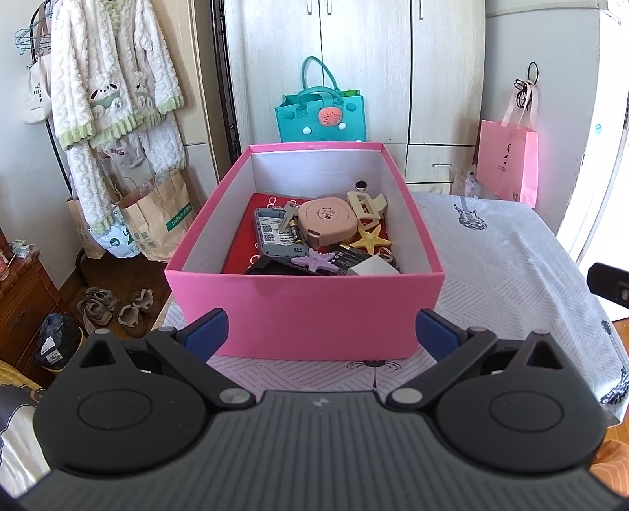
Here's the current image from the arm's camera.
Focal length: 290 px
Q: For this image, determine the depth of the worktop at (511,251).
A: The camera is 0.383 meters from the worktop at (511,251).
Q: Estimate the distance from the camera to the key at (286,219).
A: Depth: 0.400 meters.
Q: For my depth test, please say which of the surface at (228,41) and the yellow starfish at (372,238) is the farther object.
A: Looks like the surface at (228,41).
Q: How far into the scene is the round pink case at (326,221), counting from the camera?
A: The camera is 0.382 meters from the round pink case at (326,221).
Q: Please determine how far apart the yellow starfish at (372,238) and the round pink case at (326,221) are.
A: Best guess: 0.065 meters.
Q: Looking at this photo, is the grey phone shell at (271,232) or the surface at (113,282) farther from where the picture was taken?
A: I think the surface at (113,282).
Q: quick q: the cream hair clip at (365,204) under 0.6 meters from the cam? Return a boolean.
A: true
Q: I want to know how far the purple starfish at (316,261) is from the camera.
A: I'd estimate 0.346 meters.
